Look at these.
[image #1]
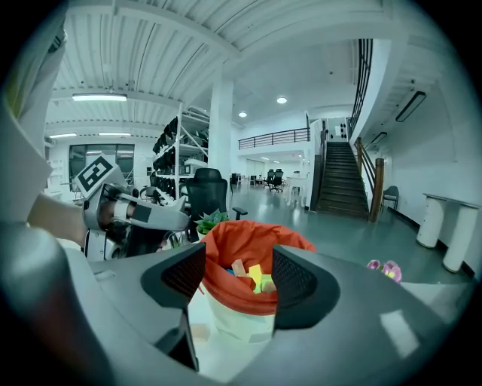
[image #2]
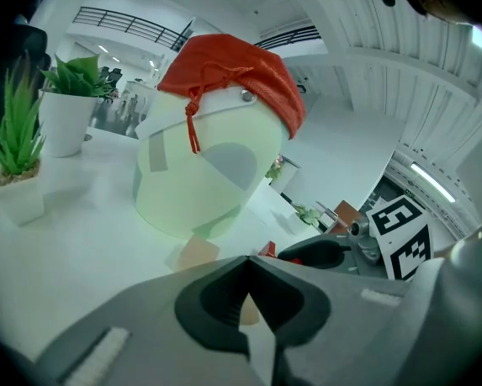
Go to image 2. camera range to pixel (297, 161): 8 ft
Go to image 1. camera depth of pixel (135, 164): 13 ft
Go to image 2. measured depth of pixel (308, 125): 7 ft
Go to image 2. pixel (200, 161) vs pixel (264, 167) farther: pixel (264, 167)
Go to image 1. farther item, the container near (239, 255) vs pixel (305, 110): pixel (305, 110)
